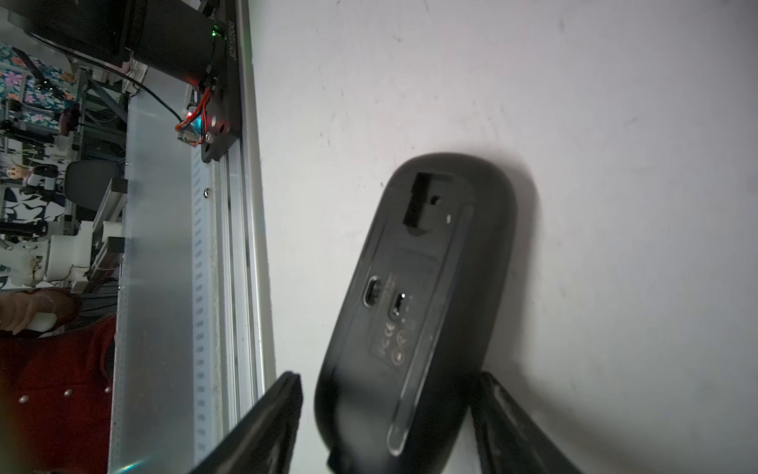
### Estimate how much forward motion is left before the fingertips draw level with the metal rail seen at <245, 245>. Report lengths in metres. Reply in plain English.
The approach depth from the fingertips to the metal rail seen at <245, 245> is about 0.121 m.

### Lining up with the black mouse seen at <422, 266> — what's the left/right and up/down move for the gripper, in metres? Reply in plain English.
To point right at the black mouse seen at <422, 266>, I need to shift 0.012 m to the right and 0.042 m up.

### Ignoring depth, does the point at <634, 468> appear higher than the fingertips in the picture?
No.

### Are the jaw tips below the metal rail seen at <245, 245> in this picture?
Yes.

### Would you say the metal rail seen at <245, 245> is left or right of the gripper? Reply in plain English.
To line up with the metal rail seen at <245, 245>, the gripper must shift left.

